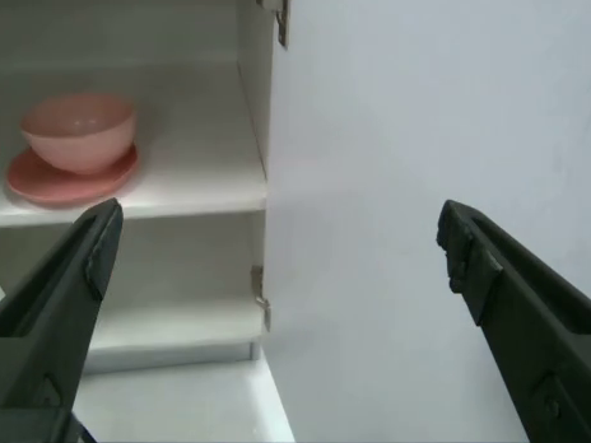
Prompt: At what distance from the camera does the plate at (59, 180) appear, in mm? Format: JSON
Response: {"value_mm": 484}

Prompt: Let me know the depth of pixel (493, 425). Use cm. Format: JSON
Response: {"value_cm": 20.5}

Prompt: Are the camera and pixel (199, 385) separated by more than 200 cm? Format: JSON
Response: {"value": false}

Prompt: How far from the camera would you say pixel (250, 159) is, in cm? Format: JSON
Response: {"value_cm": 55.8}

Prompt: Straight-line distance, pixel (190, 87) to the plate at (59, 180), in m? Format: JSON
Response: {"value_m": 0.294}

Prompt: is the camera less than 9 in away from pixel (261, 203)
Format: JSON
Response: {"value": false}

